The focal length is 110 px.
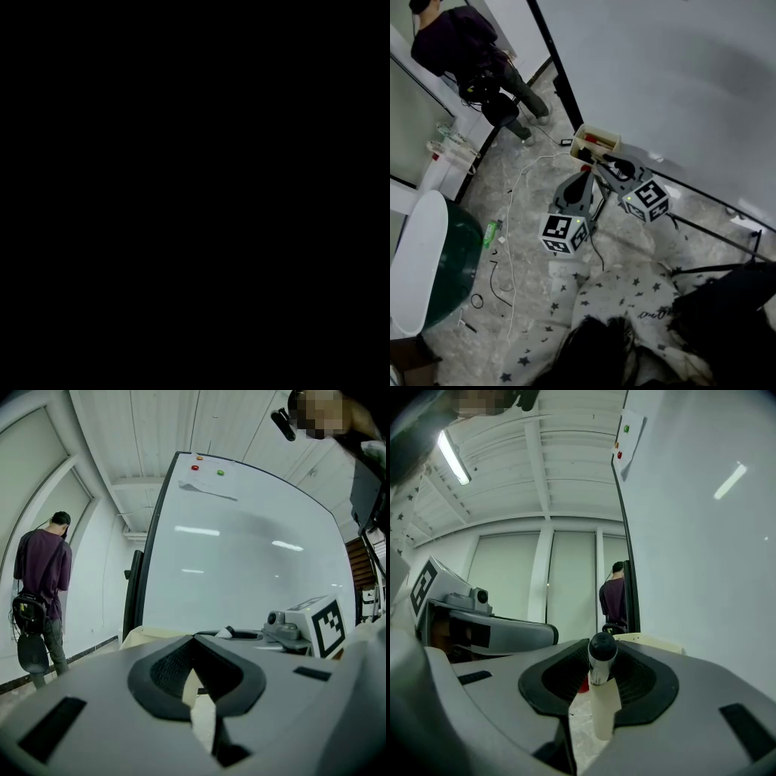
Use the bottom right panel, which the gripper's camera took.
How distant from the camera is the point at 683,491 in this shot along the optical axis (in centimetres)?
7.8

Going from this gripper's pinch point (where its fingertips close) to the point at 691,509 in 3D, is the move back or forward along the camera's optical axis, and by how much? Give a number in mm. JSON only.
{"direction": "back", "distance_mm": 31}

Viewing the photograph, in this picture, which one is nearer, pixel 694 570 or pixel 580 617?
pixel 694 570

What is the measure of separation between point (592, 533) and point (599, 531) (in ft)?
0.599

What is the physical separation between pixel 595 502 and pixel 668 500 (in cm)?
208.8

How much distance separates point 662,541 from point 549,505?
2206 millimetres

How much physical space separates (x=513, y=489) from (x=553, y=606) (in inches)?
83.13

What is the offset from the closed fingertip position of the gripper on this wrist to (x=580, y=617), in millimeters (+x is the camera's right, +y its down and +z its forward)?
(-59, 526, 1777)

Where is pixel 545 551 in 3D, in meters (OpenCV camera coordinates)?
(-0.631, -0.519, 1.859)

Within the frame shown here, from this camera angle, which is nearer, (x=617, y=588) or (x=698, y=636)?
(x=698, y=636)

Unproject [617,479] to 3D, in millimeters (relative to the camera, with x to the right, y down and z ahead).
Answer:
(116, -383, 317)

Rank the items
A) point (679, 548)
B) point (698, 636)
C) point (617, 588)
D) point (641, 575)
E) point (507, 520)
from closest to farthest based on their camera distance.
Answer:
point (698, 636), point (679, 548), point (641, 575), point (617, 588), point (507, 520)

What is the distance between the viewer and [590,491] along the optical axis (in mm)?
1565

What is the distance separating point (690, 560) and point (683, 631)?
0.267 ft

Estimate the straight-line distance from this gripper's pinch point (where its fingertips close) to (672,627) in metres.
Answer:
0.106

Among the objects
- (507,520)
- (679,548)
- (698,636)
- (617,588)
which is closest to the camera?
(698,636)

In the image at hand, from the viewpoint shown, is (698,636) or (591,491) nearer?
(698,636)

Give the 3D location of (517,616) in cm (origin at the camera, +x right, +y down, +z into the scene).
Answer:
(-114.4, 57.1, 182.7)

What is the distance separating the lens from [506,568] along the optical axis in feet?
6.424

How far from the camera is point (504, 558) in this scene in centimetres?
199.1

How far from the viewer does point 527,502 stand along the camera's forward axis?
1.759 metres

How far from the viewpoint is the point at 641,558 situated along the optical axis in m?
0.200

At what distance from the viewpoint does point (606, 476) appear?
1.292 metres

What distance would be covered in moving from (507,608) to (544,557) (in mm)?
1112

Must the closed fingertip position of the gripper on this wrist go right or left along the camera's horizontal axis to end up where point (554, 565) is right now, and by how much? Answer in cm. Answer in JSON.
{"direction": "left", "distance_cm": 51.2}

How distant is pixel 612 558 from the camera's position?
2051 mm

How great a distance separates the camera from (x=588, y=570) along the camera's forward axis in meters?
2.010
